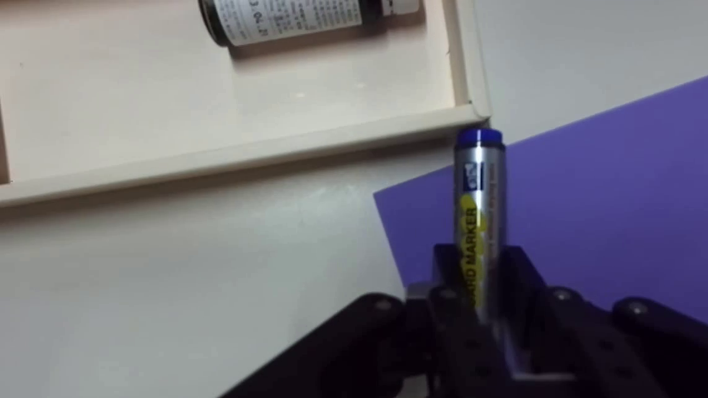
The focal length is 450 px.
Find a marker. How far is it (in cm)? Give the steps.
Location: (480, 168)
Edge pixels: (454, 226), (503, 226)
Span in pixels = 503 − 454 = 49 px
True span ≈ 1.7 cm
Distance from the camera = focal length × true span / span in pixels = 450 × 1.7 / 49 = 15.6 cm
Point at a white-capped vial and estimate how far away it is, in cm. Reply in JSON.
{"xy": [246, 22], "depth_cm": 16.3}
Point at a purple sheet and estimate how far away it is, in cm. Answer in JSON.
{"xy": [651, 189], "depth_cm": 18.3}
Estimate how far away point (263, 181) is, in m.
0.18
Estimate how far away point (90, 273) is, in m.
0.19
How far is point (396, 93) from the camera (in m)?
0.18
